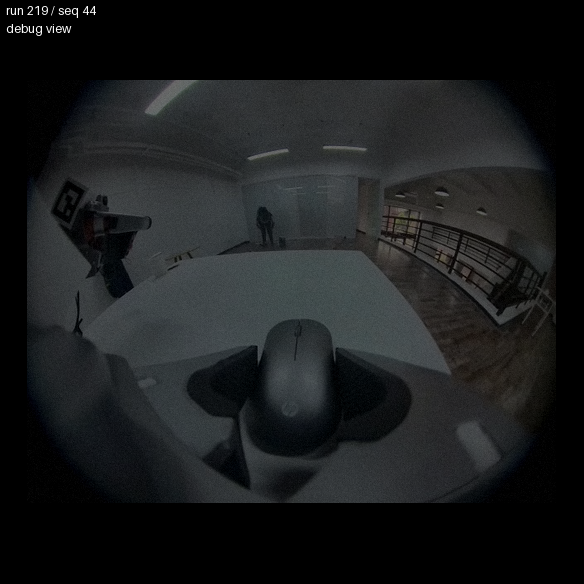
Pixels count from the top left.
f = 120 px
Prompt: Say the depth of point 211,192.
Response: 244 cm

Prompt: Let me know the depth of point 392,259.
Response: 215 cm

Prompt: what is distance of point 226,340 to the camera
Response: 13 cm

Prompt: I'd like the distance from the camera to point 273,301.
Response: 19 cm

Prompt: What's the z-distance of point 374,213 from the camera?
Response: 347 cm

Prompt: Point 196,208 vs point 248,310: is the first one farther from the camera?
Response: yes

